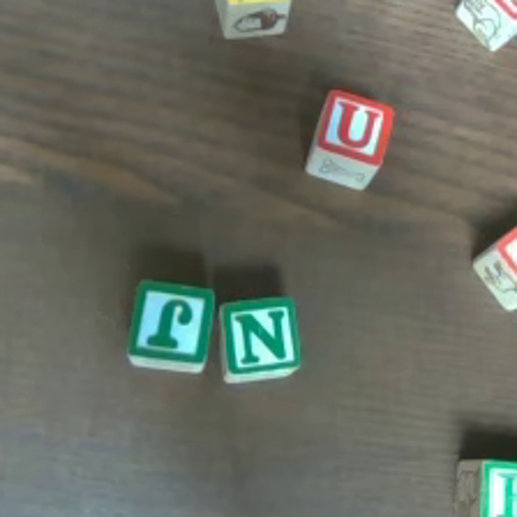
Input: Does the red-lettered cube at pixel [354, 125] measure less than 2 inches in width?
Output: yes
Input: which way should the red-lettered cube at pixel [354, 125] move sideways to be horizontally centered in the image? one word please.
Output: left
